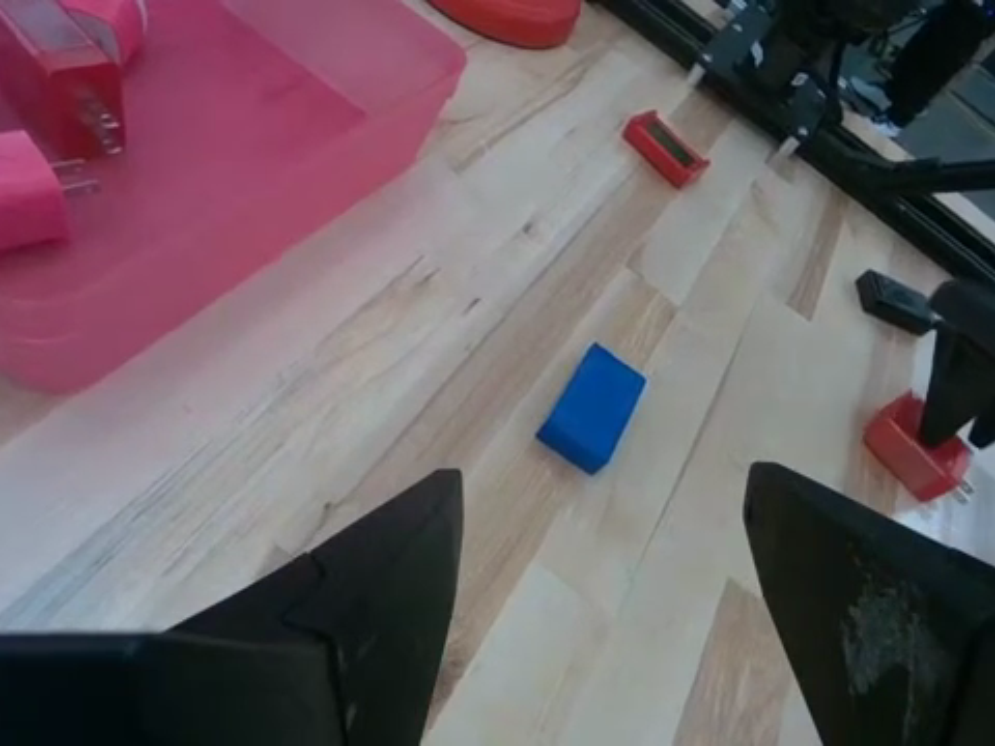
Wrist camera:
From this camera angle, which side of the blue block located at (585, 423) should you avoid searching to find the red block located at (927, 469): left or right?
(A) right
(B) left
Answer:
(B) left
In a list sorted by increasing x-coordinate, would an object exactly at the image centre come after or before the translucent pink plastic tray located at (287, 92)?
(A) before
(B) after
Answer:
(B) after
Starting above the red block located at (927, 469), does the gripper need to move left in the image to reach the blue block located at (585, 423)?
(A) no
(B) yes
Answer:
(B) yes
